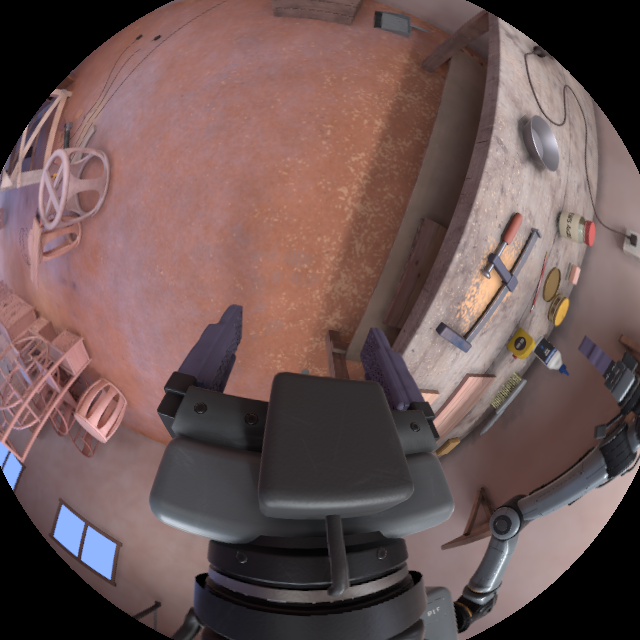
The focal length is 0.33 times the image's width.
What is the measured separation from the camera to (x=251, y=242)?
0.990 metres

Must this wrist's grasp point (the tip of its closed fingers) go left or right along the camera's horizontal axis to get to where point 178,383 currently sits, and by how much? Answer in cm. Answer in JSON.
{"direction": "left", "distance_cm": 4.8}

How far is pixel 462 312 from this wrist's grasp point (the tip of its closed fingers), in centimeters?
36.8

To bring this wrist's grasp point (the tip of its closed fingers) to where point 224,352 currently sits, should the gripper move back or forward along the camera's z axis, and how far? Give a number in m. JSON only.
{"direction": "back", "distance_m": 0.056}

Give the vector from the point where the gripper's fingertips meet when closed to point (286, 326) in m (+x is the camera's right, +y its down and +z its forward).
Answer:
(-0.187, 0.029, 1.088)

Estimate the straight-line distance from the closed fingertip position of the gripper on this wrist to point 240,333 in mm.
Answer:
48

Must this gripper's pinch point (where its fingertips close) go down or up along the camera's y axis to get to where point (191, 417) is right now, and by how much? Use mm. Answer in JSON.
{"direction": "down", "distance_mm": 22}

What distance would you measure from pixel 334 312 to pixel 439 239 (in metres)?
0.692

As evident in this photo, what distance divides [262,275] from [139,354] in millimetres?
1345

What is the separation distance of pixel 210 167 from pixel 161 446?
346.9 cm

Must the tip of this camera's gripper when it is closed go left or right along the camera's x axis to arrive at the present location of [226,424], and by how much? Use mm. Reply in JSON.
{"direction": "left", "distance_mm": 18}

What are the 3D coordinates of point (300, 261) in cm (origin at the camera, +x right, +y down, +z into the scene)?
(-10.0, -30.0, 105.7)

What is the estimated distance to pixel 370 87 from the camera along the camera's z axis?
578mm

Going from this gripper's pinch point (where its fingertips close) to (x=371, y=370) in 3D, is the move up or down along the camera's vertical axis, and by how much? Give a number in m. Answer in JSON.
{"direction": "down", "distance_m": 0.026}

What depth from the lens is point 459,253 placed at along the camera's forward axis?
1.000ft

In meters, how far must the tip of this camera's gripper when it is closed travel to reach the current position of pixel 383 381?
0.068

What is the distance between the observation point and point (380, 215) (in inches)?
37.43

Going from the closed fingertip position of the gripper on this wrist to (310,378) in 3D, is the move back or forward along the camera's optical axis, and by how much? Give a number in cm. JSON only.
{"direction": "back", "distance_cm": 10.3}

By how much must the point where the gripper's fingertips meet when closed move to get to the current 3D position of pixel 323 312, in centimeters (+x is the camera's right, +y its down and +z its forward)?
(3.1, -5.2, 105.4)

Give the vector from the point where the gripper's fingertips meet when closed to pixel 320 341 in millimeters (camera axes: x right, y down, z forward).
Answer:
(14, 124, 1154)
